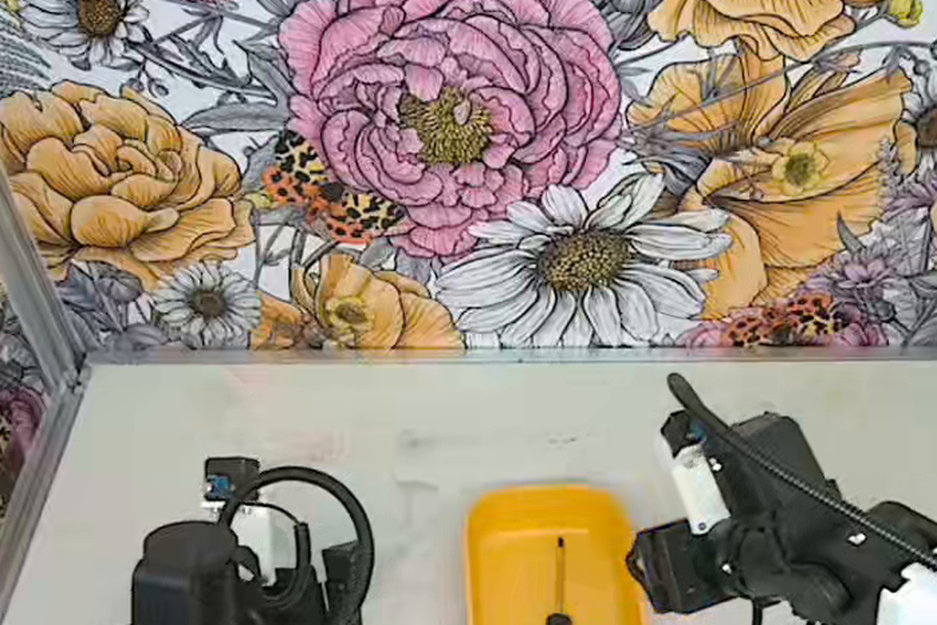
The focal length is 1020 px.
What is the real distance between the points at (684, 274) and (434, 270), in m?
0.292
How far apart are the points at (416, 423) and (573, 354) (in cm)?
23.5
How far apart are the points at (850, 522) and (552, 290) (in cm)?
69.7
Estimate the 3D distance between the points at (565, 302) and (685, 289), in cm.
14.4
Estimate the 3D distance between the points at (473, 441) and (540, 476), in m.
0.087
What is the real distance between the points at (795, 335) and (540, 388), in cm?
33.3
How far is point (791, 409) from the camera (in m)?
1.197
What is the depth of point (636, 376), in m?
1.235
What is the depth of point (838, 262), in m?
1.179
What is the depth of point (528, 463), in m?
1.143
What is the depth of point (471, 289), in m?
1.199
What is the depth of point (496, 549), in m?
1.059
